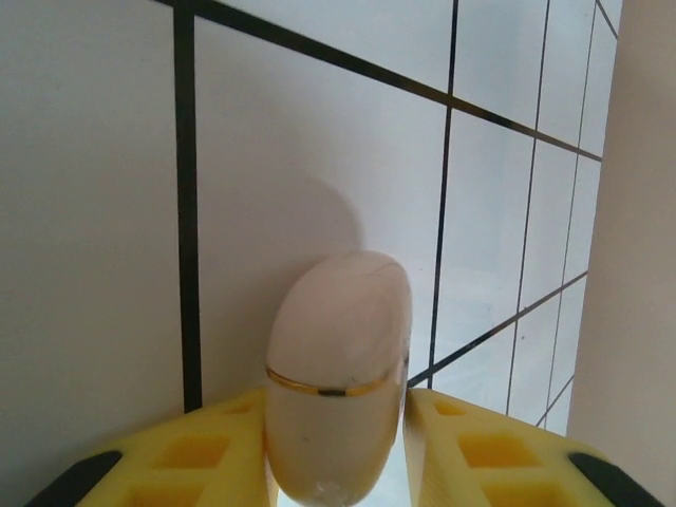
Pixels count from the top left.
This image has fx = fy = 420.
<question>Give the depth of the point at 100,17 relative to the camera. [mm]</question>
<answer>62mm.</answer>
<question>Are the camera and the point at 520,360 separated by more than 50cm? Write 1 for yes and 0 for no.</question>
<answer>0</answer>
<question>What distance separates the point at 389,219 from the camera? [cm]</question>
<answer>12.7cm.</answer>
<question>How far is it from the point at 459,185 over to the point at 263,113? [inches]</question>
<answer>3.8in.</answer>
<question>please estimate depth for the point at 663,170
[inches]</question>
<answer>15.1in.</answer>
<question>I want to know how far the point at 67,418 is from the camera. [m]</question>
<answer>0.066m.</answer>
